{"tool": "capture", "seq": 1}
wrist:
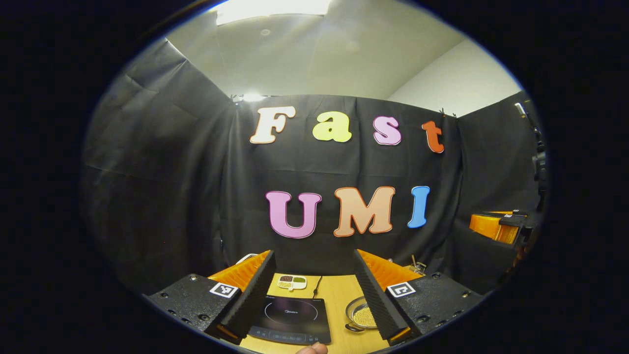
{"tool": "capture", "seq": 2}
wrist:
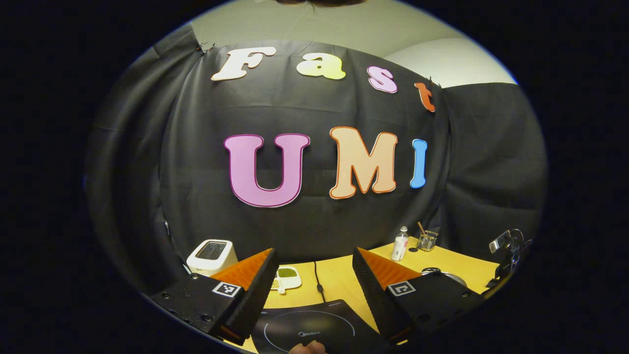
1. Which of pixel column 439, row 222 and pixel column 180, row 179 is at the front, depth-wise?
pixel column 180, row 179
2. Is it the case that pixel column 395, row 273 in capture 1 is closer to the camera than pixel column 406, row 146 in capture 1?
Yes
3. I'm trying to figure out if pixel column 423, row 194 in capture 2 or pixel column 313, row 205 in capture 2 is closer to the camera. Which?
pixel column 313, row 205 in capture 2
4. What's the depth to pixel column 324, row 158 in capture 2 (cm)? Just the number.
56.4
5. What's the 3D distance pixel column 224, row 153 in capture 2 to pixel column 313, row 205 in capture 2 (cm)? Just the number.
38.8
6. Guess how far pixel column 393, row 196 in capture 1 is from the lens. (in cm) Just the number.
79.7
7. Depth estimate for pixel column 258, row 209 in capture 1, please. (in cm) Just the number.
82.0
